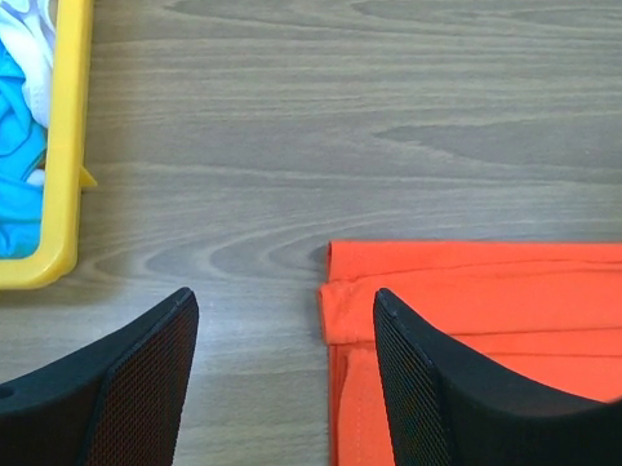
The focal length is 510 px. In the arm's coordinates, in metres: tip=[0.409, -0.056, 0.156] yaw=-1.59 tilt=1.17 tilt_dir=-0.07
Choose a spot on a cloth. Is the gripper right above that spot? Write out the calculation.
Cloth: at (603, 322)
Spot straight below the gripper: (263, 341)
Offset right in the image: about 0.202 m
Offset up in the image: about 0.012 m
Image right, in the arm's axes = (cos(yaw), sin(yaw)) = (cos(-1.59), sin(-1.59)) = (-0.019, -1.000)
Image up, in the arm's axes = (-sin(yaw), cos(yaw)) = (1.000, -0.019)
Move = offset right * image right + offset up * image up = 0.202 * (-0.019, -1.000) + 0.012 * (1.000, -0.019) = (0.008, -0.202) m
Target = tip + move = (0.409, -0.056) + (0.008, -0.202) = (0.417, -0.258) m
Length of the move = sqrt(0.008^2 + (-0.202)^2) = 0.202 m
Lined up (within 0.02 m)? 0.202 >= 0.02, so no
